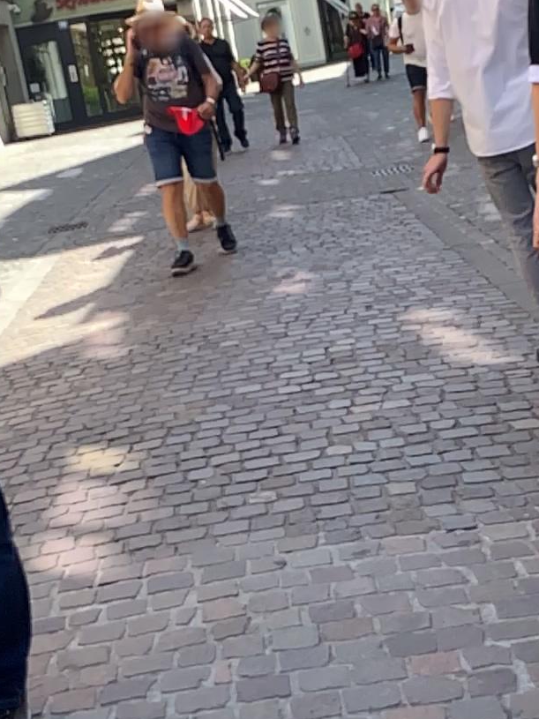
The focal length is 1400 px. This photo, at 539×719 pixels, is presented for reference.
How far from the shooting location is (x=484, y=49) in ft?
15.3

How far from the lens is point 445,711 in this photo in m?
2.66

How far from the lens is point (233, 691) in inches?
113

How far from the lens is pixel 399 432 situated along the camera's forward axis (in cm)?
446

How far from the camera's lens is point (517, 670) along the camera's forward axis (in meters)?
2.77

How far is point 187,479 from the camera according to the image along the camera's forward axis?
431cm
